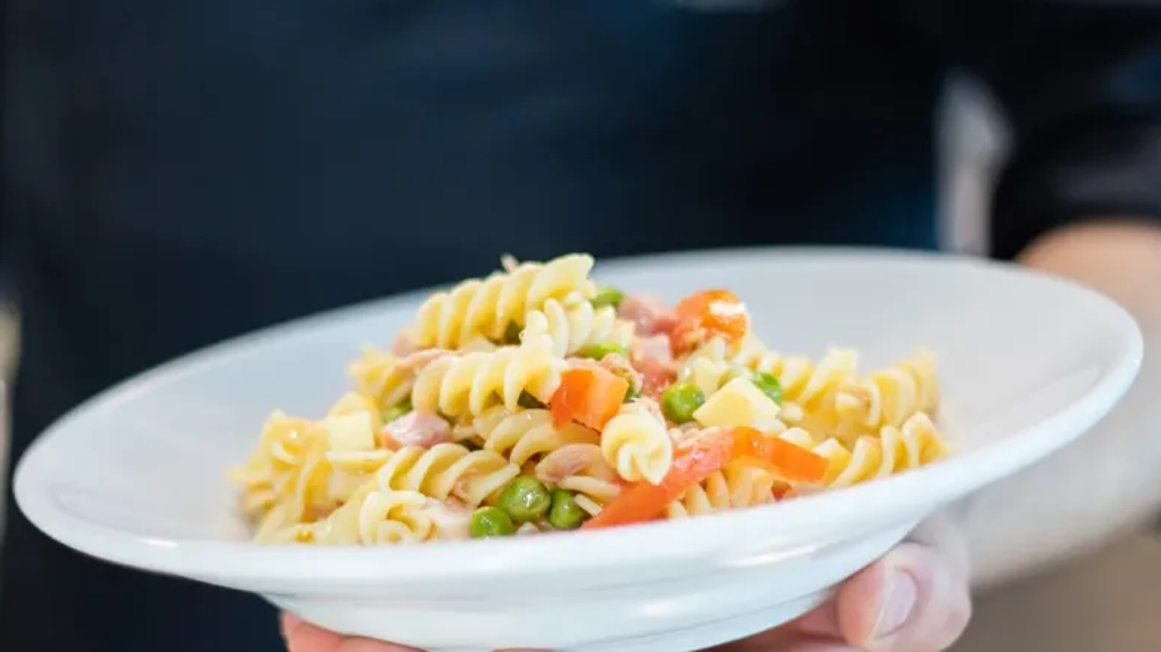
Q: Give me the depth of the fusilli pasta @ (x=573, y=418). Roughly is fine. Say it as you would aloud.
A: Five hundred eighty-eight millimetres
Q: Depth estimate for the spiral pasta piece @ (x=498, y=302), please. Roughly is fine. Say it as you would aloud.
A: Six hundred thirty-eight millimetres
Q: How much more distant than the plate rim @ (x=577, y=544) is the orange pepper strip @ (x=674, y=483)? Roughly is fine. Say it as you would aloud.
A: Seventy-eight millimetres
Q: Pixel (x=174, y=125) is how far from the camera? Roughly is fine. Say it as you would aloud.
A: Nine hundred twenty-four millimetres
Q: Is pixel (x=748, y=450) nearer to the camera than pixel (x=913, y=330), or the other way round?
A: Pixel (x=748, y=450)
Q: Checking: how far is pixel (x=861, y=312) from my camera right now? Roughly is fine. Say it as you would aloud.
A: Six hundred eighty-eight millimetres
Q: Give an estimate of the distance between the fusilli pasta @ (x=573, y=418) and the spiral pasta piece @ (x=498, y=302). Roughly is fine. Say it as you would aloud.
A: Fifty-nine millimetres
